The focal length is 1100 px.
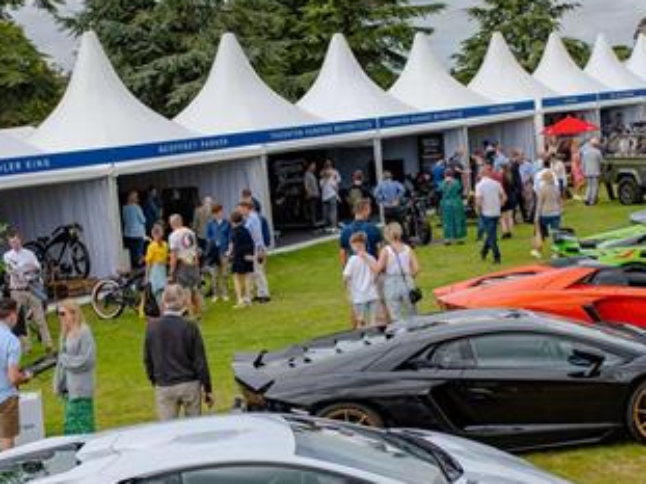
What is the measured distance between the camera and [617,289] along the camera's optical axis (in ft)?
41.2

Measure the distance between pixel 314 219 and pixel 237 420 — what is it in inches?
908

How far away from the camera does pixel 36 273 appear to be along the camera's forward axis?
669 inches

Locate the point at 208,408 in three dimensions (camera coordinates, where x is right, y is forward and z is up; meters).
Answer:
(-1.15, 10.98, -1.67)

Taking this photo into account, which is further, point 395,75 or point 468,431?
point 395,75

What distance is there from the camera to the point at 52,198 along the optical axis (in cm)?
2223

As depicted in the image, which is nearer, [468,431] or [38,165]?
[468,431]

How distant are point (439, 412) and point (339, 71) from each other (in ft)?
74.4

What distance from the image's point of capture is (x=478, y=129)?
36.6 metres

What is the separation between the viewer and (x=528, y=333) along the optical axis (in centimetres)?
954

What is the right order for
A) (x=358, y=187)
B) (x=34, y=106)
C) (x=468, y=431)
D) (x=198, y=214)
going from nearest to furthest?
(x=468, y=431) → (x=198, y=214) → (x=358, y=187) → (x=34, y=106)

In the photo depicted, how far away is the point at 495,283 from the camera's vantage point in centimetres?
1339

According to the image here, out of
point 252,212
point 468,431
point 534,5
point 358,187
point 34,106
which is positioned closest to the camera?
point 468,431

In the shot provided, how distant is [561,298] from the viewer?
12.4m

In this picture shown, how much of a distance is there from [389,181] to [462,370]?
16136 mm

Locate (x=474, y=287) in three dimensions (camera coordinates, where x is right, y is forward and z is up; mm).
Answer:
(1857, 13562, -562)

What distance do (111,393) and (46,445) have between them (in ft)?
19.6

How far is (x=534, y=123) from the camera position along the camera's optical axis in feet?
121

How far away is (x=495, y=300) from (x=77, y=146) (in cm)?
1224

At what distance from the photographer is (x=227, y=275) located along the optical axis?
20949 mm

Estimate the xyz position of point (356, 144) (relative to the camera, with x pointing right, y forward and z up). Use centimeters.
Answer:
(94, 3134, 277)

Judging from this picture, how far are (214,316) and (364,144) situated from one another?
14.5 m
